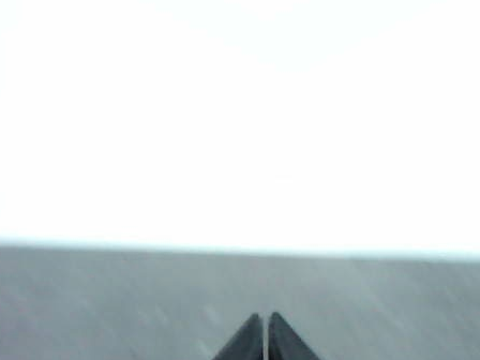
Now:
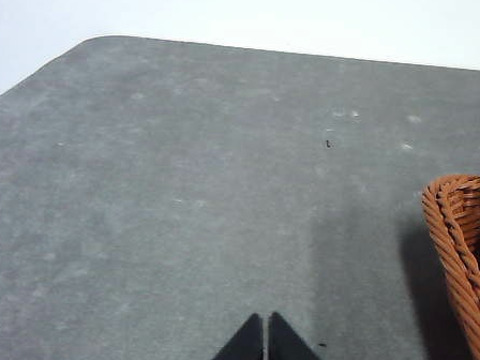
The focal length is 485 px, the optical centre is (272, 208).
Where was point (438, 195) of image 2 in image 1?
out of view
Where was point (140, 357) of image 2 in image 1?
out of view
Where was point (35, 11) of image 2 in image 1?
out of view
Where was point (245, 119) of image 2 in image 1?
[50, 333]
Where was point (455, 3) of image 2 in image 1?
[238, 199]
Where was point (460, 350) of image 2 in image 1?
out of view
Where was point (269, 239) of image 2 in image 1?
out of view
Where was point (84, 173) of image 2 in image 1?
out of view
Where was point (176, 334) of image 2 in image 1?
out of view
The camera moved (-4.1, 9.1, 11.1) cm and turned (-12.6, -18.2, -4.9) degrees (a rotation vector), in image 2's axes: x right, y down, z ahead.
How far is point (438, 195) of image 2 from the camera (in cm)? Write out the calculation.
In image 1: out of view, so can't triangulate
Depth ≈ 28.8 cm
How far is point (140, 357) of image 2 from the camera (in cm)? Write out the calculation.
In image 1: out of view, so can't triangulate
Depth ≈ 25.8 cm
